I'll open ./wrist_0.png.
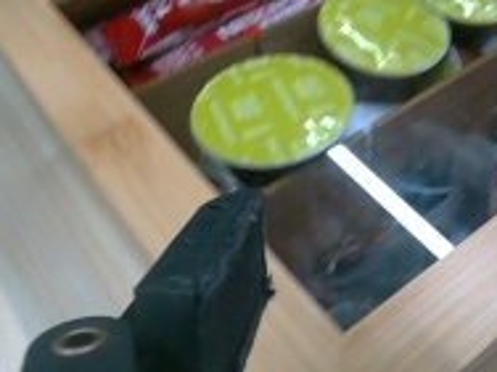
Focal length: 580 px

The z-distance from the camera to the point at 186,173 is 17.0 cm.
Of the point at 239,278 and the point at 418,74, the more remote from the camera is the point at 418,74.
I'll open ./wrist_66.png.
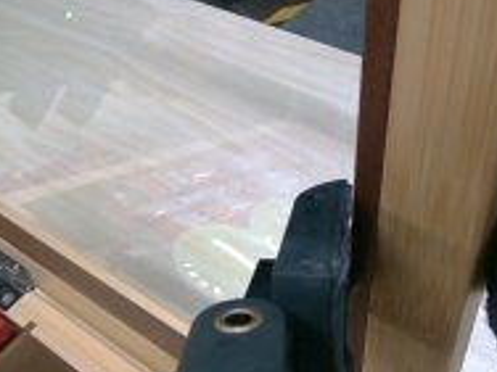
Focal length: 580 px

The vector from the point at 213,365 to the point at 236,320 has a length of 1.0 cm.
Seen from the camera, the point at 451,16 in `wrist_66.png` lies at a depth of 6.7 cm.
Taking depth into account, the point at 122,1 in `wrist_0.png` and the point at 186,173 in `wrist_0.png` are 11.6 cm apart.
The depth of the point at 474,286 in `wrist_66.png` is 8.6 cm.
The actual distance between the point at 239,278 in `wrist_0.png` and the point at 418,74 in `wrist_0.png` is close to 15.8 cm.
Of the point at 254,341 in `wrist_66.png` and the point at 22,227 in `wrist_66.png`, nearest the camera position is the point at 254,341 in `wrist_66.png`.
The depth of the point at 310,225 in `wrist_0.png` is 18.7 cm.
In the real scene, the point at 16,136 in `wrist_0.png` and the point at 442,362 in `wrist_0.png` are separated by 26.9 cm, point to point.
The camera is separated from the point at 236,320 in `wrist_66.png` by 7.2 cm.
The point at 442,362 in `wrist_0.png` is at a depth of 12.0 cm.
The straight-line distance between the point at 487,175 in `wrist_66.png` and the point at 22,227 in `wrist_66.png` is 21.9 cm.
